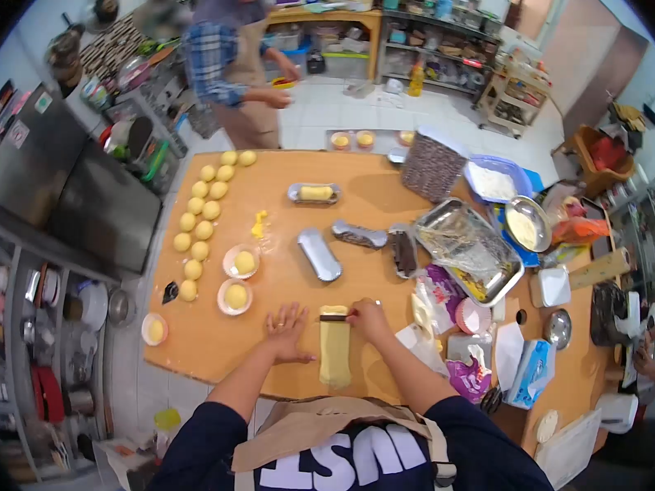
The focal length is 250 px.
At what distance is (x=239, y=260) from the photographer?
63.4 centimetres

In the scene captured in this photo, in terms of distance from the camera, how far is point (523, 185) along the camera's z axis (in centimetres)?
64.5

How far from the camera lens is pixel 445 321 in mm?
559

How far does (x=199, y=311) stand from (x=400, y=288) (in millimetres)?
525

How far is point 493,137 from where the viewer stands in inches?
67.64

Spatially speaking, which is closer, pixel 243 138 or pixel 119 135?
pixel 243 138

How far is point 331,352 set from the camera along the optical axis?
557 millimetres

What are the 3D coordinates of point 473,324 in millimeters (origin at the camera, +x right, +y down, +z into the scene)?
(355, 188, 518)

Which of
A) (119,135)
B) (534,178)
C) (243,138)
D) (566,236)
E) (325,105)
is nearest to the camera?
(566,236)

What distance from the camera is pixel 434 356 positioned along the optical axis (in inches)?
20.08

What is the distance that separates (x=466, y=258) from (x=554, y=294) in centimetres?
33.8

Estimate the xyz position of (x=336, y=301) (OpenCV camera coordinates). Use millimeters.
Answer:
(21, 136, 608)

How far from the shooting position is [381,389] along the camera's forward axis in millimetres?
539

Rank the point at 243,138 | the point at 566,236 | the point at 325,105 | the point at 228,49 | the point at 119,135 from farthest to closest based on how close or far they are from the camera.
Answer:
the point at 325,105, the point at 119,135, the point at 243,138, the point at 228,49, the point at 566,236

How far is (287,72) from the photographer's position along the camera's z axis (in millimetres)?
908

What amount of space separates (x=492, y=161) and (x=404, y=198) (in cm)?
35.3

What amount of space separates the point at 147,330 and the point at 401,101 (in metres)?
2.234

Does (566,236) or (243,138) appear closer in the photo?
(566,236)

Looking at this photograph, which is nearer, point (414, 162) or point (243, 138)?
point (414, 162)

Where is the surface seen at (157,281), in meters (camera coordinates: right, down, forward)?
(-0.521, 0.105, 0.639)

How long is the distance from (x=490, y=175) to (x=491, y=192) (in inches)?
3.26

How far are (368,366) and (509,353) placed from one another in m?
0.397

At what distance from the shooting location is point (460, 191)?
0.649 m
